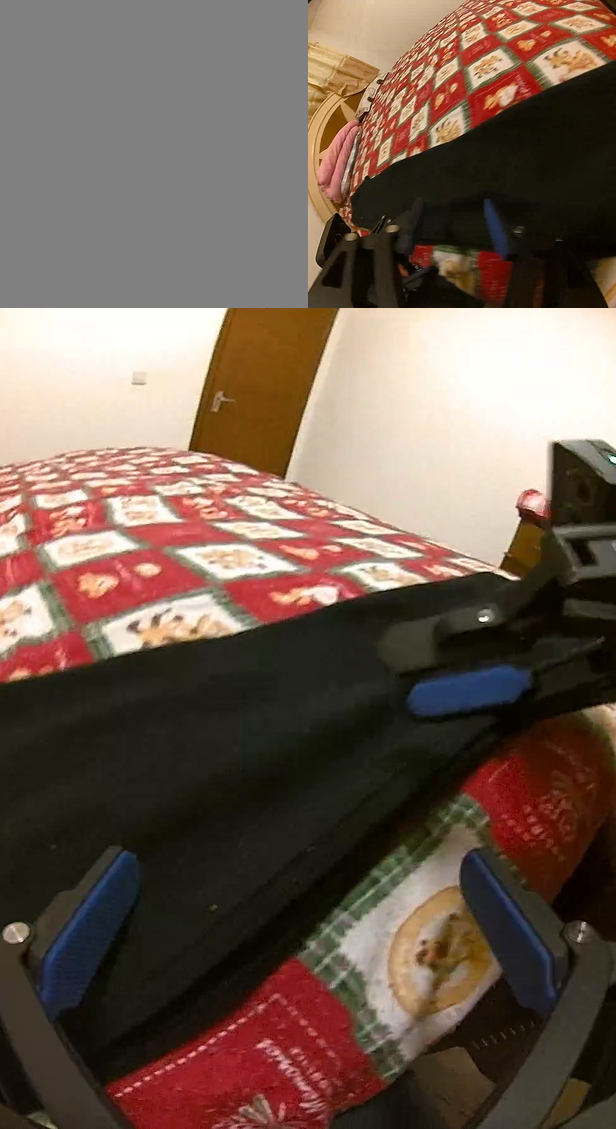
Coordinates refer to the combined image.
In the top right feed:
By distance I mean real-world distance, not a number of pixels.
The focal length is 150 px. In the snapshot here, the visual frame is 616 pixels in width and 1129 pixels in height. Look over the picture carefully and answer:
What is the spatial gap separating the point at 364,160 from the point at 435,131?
1.735 feet

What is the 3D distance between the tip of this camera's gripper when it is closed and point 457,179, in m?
0.031

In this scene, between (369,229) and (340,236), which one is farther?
(369,229)

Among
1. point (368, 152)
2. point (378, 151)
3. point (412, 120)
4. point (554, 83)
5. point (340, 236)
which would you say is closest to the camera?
point (554, 83)

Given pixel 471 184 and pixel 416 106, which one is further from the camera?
pixel 416 106

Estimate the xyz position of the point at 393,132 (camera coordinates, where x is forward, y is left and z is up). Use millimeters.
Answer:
(406, 208, 67)

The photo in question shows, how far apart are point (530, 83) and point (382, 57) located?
2628 millimetres

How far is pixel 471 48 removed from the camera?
271 millimetres

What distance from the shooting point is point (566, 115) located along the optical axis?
0.087 m

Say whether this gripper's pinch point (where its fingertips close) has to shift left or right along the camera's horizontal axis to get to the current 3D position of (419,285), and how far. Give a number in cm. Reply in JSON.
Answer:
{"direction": "left", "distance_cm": 3.5}

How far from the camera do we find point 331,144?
707 mm

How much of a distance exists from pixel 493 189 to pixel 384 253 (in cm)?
9.6

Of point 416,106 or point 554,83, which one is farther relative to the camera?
point 416,106

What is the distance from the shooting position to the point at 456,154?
6.44 inches

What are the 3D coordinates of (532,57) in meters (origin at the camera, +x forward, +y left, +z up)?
(0.135, -0.087, 0.119)

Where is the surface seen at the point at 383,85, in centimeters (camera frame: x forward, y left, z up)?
(106.7, 69.3, 63.4)

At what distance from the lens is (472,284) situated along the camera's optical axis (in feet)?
0.334

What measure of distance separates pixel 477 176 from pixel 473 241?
0.205 ft

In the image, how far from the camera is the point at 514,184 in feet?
0.356

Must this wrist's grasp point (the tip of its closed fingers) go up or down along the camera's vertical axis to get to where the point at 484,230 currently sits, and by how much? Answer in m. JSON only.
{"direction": "down", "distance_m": 0.023}

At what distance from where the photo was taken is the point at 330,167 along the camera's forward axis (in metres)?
0.633

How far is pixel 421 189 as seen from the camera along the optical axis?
194 mm

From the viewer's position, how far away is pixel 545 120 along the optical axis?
99 mm

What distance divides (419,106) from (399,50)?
227.1cm

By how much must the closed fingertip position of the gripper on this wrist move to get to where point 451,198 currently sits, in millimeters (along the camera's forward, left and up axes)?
(23, 6, -3)

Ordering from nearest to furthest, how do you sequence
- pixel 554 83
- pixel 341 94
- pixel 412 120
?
1. pixel 554 83
2. pixel 412 120
3. pixel 341 94

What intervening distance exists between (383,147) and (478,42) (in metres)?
0.405
